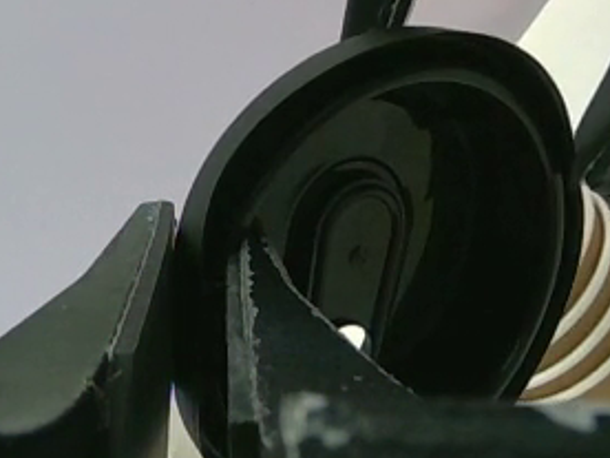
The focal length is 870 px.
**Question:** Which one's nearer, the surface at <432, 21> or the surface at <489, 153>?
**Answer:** the surface at <489, 153>

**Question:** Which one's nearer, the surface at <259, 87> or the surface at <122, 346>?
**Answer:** the surface at <122, 346>

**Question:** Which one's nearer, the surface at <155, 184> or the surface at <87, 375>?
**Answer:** the surface at <87, 375>

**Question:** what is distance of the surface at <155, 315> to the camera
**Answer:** 11.1 cm

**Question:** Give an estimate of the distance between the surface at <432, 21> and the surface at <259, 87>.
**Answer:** 17.0 cm

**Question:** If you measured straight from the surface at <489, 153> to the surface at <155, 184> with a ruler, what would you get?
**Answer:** 54.4 cm

